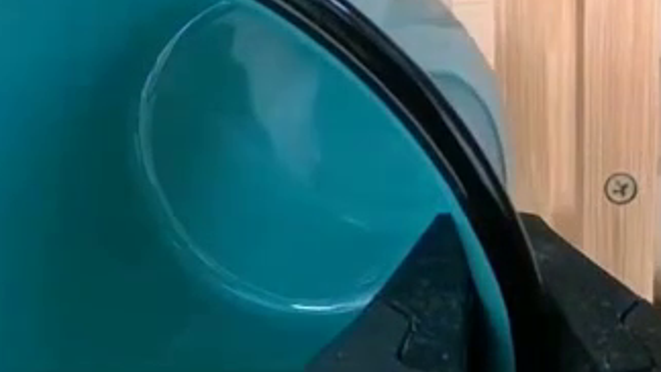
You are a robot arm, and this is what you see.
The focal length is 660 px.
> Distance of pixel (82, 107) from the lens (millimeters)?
148
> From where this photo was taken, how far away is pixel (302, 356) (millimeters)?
152
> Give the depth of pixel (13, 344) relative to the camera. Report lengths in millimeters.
147
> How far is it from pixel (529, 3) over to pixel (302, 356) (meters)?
0.231
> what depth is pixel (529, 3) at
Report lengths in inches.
12.3
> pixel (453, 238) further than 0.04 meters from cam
yes
